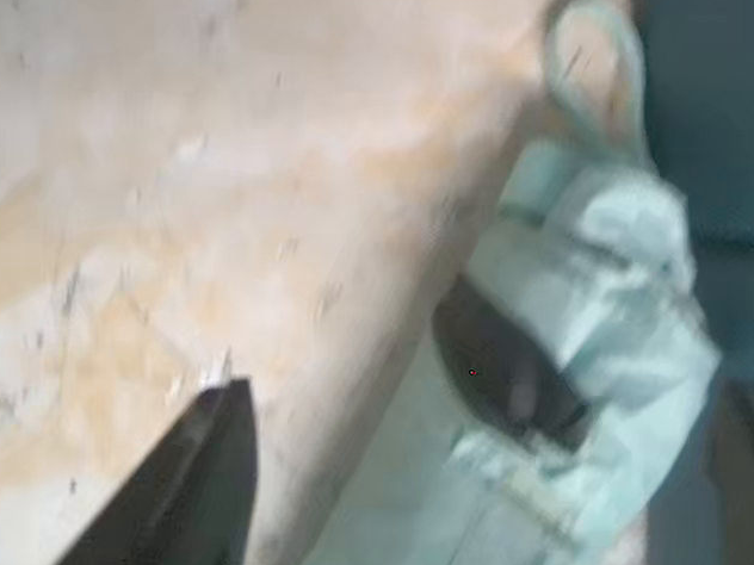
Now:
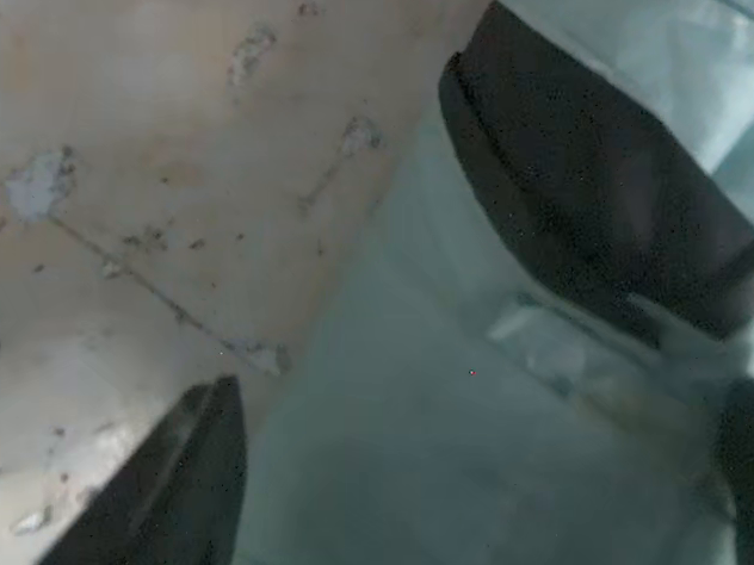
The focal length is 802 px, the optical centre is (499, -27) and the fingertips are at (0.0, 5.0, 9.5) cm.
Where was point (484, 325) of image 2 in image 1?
[449, 448]
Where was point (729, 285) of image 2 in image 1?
[571, 425]
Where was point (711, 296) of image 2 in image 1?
[563, 431]
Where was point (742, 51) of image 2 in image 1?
[573, 305]
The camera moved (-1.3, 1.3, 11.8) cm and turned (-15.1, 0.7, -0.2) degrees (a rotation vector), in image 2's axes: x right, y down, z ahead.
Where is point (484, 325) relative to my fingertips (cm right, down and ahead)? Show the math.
Same point in image 1: (449, 448)
Lens distortion: small, but non-square pixels can throw off triangulation
Estimated depth ≈ 9.7 cm
Right of the camera ≈ -0.2 cm
Down from the camera ≈ 4.0 cm
Offset = (right, down, depth) − fingertips = (-0.2, 4.0, 9.7) − (0.0, 5.0, 9.5) = (-0.2, -1.0, 0.2) cm
Would closing now pinch that exact spot? maybe
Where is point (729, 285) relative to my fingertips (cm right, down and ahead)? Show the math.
Same point in image 1: (571, 425)
Lens distortion: small
Corrected for the turn = (571, 425) rotated by (15.1, -0.7, 0.2) degrees = (553, 177)
Shift in x = 553 − 729 = -176 px
Pixels from centre = 553 − 499 = 54 px
Depth = (focal length × move right − pixels from centre × move ahead) / shift = (802 × (-1.3) − 54 × 11.8) / (-176) = (-1042.6 − 637.2) / (-176) = -1679.8 / (-176) = 9.5 cm
Right of the camera ≈ 2.8 cm
Down from the camera ≈ 3.5 cm
Offset = (right, down, depth) − fingertips = (2.8, 3.5, 9.5) − (0.0, 5.0, 9.5) = (2.8, -1.5, 0.0) cm
Would closing now pinch that exact spot? maybe
